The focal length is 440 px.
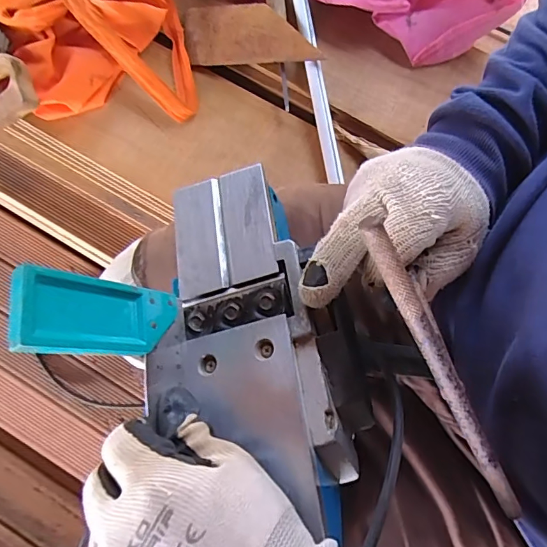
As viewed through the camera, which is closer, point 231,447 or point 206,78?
point 231,447

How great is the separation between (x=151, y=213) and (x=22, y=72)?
217 mm

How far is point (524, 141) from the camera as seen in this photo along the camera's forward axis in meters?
0.281

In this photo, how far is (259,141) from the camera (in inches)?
22.57

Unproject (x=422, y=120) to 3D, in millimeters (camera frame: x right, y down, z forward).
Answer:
(197, -203, 547)

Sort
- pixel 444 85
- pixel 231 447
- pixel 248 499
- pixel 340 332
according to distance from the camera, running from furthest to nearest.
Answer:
pixel 444 85, pixel 340 332, pixel 231 447, pixel 248 499

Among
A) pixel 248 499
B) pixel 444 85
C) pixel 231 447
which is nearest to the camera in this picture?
pixel 248 499

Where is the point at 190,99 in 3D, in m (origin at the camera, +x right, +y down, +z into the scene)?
(-0.108, -0.234, 0.582)

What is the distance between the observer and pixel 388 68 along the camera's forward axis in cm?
56.3

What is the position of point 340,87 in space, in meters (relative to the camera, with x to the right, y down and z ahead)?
(0.091, -0.250, 0.561)

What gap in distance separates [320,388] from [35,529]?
71.7cm

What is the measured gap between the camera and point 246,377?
295 mm

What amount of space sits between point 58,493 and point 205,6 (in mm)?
783

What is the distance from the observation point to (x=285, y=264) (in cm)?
30.2

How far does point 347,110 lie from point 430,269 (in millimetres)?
353

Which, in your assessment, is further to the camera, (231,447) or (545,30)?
(545,30)

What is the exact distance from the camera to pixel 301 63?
55.2 centimetres

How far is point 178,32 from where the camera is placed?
594 mm

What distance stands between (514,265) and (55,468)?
0.809 meters

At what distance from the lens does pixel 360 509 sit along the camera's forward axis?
339 millimetres

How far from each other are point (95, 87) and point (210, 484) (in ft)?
1.710

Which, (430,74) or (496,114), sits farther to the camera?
(430,74)

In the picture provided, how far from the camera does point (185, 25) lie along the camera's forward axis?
0.593 m
